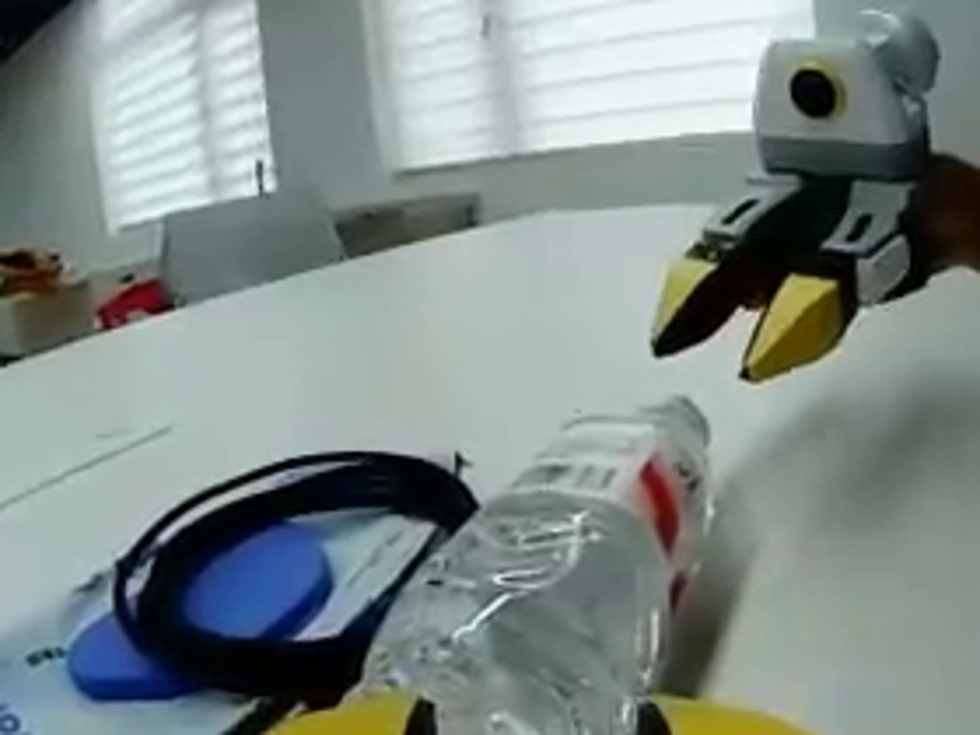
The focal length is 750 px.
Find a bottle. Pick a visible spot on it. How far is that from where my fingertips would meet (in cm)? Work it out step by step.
Where the fingertips would meet: pixel (548, 649), depth ≈ 12.4 cm
Bottle: pixel (533, 624), depth ≈ 14.6 cm
Ahead = object depth - fingertip depth = 14.6 - 12.4 = 2.2 cm
Right of the fingertips ≈ -0.3 cm
Down from the fingertips ≈ 0.3 cm
Straight-line distance = sqrt(ahead^2 + right^2 + down^2) = sqrt(2.2^2 + (-0.3)^2 + 0.3^2) = 2.2 cm
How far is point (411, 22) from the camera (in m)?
2.571
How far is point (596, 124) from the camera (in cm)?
238.5
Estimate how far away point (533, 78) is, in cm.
242.7
